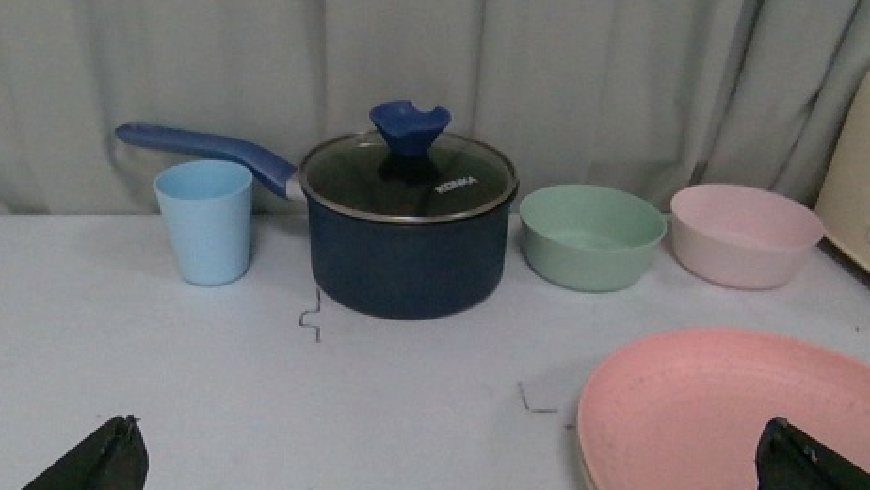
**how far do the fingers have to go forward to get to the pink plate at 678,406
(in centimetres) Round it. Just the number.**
29

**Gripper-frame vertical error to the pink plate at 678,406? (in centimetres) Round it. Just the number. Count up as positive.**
-25

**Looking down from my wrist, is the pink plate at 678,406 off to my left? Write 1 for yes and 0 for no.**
0

